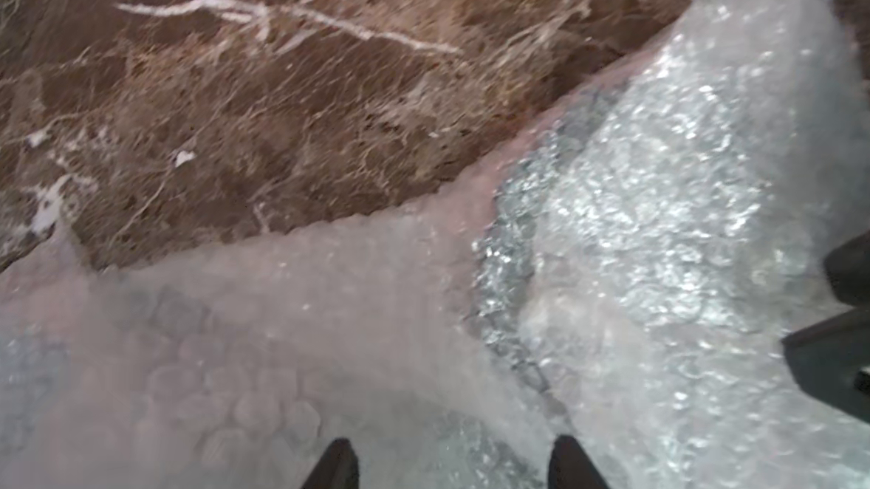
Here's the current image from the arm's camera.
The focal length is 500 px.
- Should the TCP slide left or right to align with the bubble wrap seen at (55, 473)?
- I'm going with left.
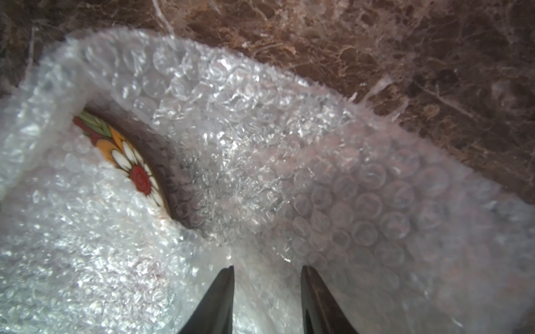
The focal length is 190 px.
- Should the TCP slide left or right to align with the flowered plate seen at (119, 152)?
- I'm going with left.
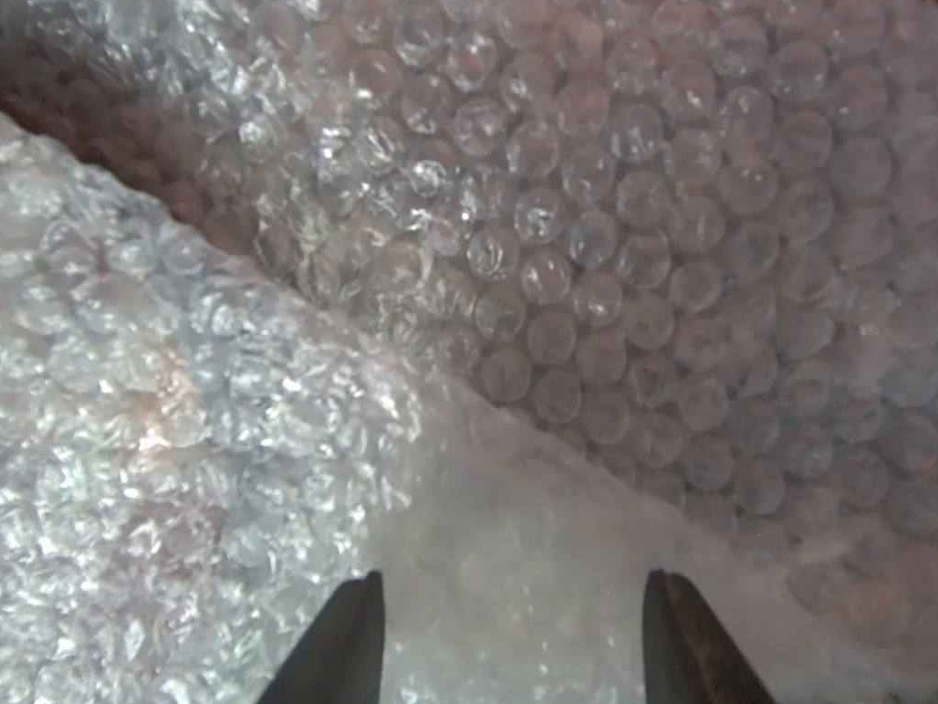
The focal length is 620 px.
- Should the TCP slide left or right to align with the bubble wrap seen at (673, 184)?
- I'm going with right.
